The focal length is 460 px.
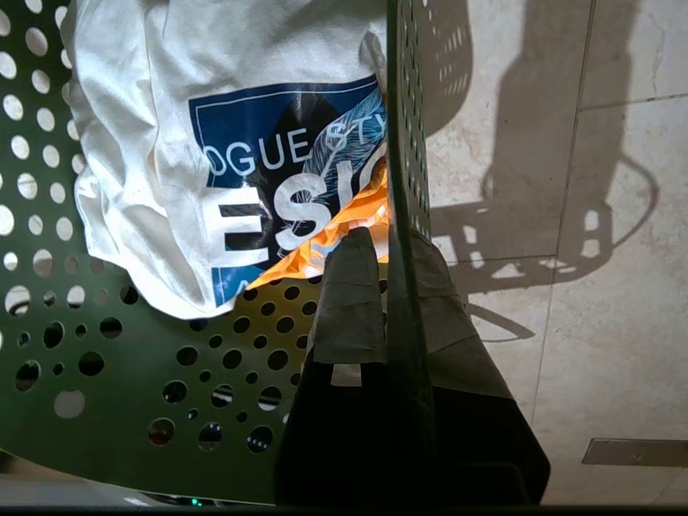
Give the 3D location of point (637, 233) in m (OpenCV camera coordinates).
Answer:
(0.340, -0.028, 0.535)

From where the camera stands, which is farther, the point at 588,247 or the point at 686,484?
the point at 686,484

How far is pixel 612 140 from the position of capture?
0.452 metres

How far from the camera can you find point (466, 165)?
0.488m

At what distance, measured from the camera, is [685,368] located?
2.248 feet

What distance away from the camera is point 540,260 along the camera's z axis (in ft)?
1.916

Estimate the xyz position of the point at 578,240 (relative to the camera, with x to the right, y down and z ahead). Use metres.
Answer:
(0.280, -0.021, 0.552)

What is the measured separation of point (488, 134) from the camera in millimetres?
459

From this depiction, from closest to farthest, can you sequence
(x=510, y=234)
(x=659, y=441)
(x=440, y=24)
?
(x=440, y=24)
(x=510, y=234)
(x=659, y=441)

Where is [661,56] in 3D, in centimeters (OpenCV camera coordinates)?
(26.9, -17.0, 39.0)

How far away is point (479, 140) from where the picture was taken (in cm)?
46.5

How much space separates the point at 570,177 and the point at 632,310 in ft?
0.843

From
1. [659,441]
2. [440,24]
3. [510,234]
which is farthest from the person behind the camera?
[659,441]

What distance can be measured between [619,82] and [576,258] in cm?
23.3

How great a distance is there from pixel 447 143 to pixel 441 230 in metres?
0.122

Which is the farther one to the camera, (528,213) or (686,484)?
(686,484)

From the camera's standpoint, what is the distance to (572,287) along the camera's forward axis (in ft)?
2.005

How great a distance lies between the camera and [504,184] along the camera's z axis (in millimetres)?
503

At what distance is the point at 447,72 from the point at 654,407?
0.672 m

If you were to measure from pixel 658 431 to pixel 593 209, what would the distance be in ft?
1.712

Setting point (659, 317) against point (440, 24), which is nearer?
point (440, 24)

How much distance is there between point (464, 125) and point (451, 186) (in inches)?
2.98

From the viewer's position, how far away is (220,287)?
0.895 ft
